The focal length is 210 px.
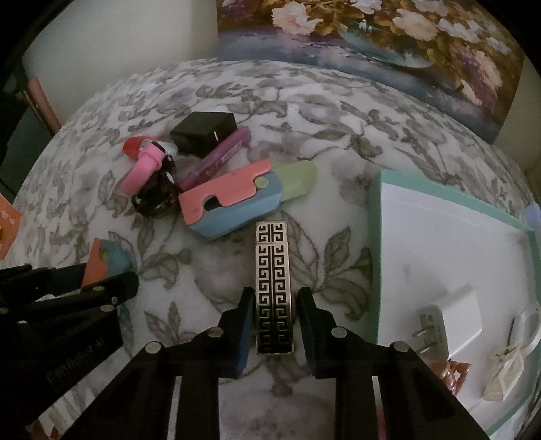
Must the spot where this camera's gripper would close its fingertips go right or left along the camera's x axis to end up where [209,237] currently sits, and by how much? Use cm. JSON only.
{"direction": "left", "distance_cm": 4.3}

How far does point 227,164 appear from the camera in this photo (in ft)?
0.549

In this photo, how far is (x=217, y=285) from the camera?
0.128 meters

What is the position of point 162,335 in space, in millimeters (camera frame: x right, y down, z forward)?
(-74, 65, 114)

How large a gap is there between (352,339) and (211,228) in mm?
101

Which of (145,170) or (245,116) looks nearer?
(145,170)

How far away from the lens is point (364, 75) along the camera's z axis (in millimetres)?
249

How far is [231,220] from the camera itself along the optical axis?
130 millimetres

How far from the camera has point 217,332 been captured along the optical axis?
7.6 centimetres

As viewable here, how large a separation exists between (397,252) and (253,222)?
0.344ft

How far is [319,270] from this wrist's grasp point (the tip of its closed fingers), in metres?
0.032

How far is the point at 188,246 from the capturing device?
5.47 inches

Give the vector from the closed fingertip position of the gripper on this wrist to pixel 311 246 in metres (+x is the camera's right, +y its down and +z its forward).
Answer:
(0.024, -0.031, 0.008)

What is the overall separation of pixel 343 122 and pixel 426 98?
232mm

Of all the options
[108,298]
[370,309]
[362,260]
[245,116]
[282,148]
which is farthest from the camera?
[245,116]

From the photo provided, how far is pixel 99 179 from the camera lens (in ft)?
0.567

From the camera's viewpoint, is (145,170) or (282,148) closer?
(145,170)

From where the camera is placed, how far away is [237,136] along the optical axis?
6.38 inches

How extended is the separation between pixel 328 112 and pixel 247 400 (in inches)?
10.62

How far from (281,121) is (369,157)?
9.4cm

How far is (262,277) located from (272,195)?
5.3 cm

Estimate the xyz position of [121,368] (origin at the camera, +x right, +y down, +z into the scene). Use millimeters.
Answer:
(-114, 96, 100)

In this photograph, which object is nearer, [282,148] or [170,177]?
[170,177]

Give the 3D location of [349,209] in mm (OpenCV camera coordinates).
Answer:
(56, -22, 148)

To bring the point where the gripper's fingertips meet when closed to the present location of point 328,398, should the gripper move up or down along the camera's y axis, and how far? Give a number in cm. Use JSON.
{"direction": "down", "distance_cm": 6.2}

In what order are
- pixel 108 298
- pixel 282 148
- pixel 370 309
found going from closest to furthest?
1. pixel 108 298
2. pixel 370 309
3. pixel 282 148

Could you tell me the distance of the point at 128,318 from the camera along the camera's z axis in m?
0.117
